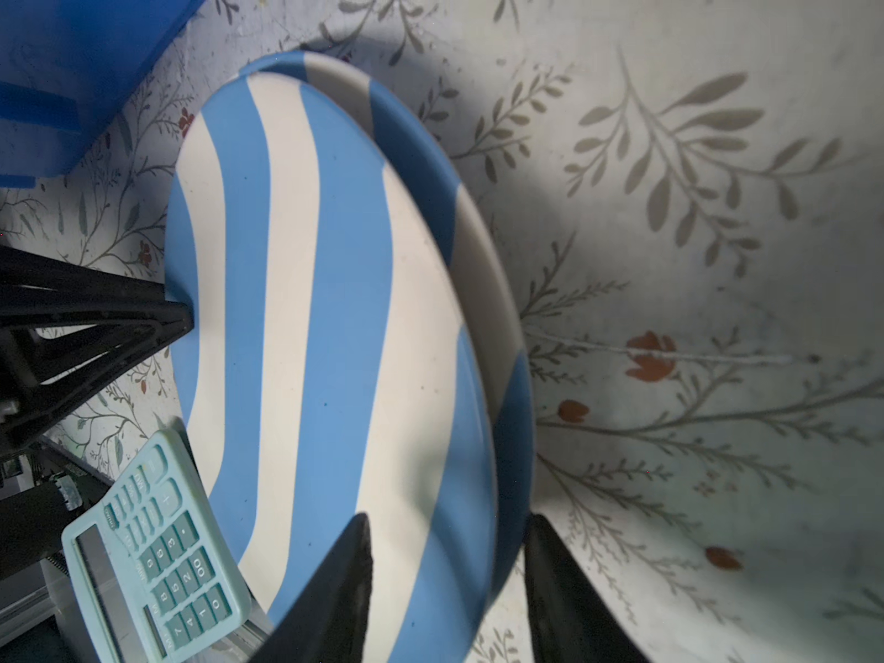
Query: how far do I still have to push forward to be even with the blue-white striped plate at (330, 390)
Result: around 4.1 centimeters
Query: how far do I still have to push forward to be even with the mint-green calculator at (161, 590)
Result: around 8.0 centimeters
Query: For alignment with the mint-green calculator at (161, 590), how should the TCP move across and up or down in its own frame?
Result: 18.2 centimeters to the left, 16.2 centimeters down
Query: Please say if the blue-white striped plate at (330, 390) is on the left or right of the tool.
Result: left
